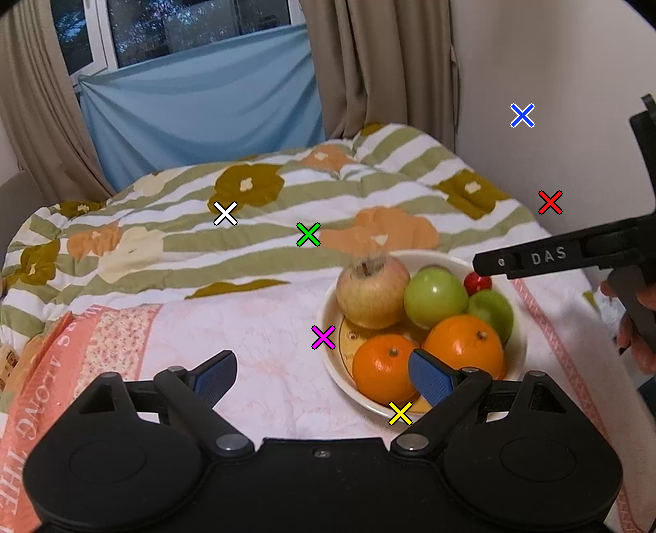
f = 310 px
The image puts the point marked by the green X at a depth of 73.0 centimeters.
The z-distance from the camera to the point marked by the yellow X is 20.1 centimeters.
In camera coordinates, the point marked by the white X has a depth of 84.3 centimeters.
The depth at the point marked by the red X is 77.7 centimeters.
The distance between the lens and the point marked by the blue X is 76.3 centimeters.
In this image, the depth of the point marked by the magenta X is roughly 26.2 centimeters.
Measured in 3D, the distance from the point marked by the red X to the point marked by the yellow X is 97.7 centimeters.
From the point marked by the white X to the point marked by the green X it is 28.4 centimeters.
